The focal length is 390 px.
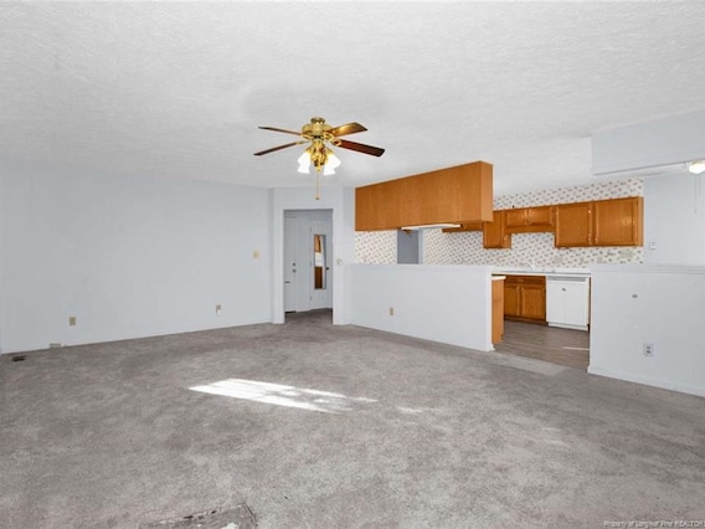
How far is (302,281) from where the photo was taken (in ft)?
28.5

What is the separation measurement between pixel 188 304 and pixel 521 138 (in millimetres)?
5344

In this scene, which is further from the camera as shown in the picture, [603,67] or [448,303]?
[448,303]

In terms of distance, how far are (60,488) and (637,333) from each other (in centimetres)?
486

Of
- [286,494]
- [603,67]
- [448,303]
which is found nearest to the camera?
[286,494]

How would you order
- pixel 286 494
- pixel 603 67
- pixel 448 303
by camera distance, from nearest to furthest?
pixel 286 494
pixel 603 67
pixel 448 303

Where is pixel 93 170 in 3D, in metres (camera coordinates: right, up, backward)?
(-3.69, 1.33, -5.45)

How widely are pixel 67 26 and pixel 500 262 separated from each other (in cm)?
790

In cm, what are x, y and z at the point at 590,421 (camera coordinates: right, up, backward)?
(177, -117, -297)

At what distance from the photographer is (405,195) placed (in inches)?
246

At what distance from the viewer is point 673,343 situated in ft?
12.4

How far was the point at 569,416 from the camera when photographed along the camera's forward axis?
305cm

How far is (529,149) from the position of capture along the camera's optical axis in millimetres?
4696

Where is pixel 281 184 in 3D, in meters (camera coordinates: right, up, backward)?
(-1.25, 1.39, -6.75)

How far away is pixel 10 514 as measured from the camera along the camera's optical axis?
1809mm

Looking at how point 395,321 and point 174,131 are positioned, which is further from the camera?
point 395,321

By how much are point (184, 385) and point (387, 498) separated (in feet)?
8.00

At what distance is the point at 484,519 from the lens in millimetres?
1841

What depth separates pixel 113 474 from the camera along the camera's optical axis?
2152 mm

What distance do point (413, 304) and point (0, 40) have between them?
5278 millimetres

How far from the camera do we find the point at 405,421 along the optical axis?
2.90 meters

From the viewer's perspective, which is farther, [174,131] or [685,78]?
[174,131]

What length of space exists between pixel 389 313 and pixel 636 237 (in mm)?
4069
